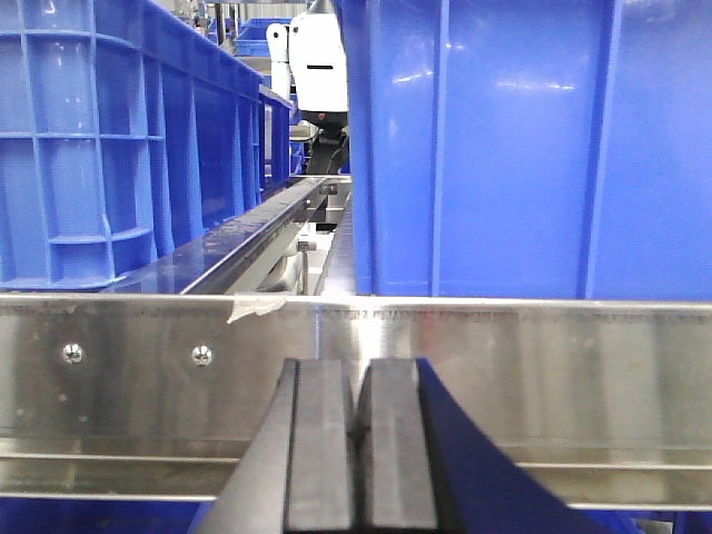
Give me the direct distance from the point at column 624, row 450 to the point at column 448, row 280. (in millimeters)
108

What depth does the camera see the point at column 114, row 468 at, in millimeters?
251

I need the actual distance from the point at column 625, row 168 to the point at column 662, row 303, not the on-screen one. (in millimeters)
60

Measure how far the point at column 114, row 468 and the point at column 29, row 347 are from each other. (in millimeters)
66

